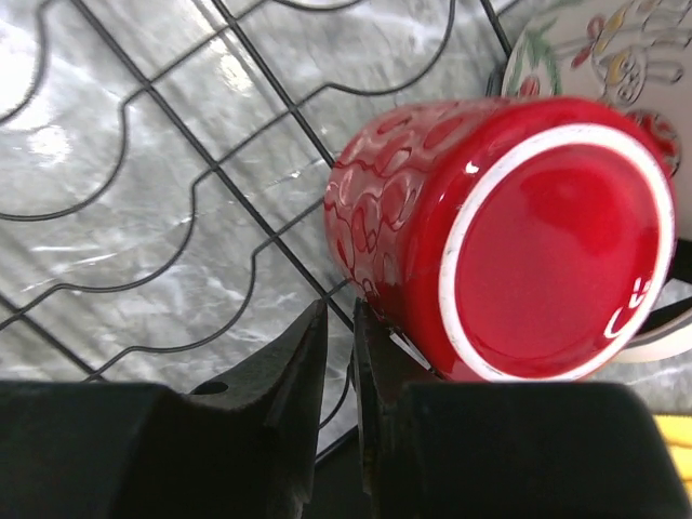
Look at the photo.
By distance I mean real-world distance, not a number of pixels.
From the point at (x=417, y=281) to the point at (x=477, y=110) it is 4cm.
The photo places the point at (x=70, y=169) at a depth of 17cm.
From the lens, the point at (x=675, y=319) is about 13cm away.
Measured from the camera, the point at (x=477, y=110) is 10cm away.
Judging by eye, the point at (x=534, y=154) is 10cm from the camera.
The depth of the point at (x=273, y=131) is 18cm.
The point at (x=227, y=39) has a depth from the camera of 17cm.
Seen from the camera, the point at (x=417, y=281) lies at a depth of 10cm.
